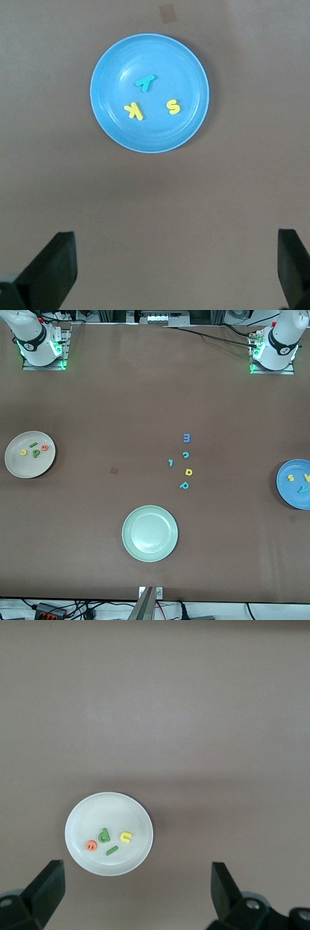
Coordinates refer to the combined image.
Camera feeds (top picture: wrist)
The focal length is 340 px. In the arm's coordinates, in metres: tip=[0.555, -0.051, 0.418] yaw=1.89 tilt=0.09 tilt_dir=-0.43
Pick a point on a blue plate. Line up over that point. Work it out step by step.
Blue plate: pixel (180, 69)
Spot straight below the gripper: (208, 108)
Gap right in the picture ≈ -0.047 m
Gap up in the picture ≈ 0.065 m
Picture right, in the arm's axes = (cos(yaw), sin(yaw)) = (cos(1.89), sin(1.89)) = (-0.314, 0.949)
Picture up, in the arm's axes = (-sin(yaw), cos(yaw)) = (-0.949, -0.314)
Move = gap right * picture right + gap up * picture up = -0.047 * (-0.314, 0.949) + 0.065 * (-0.949, -0.314) = (-0.047, -0.065) m
New position = tip + move = (0.555, -0.051) + (-0.047, -0.065) = (0.508, -0.116) m
Distance to move = sqrt((-0.047)^2 + (-0.065)^2) = 0.080 m
Lined up before the move (within 0.02 m)? 0.080 >= 0.02, so no
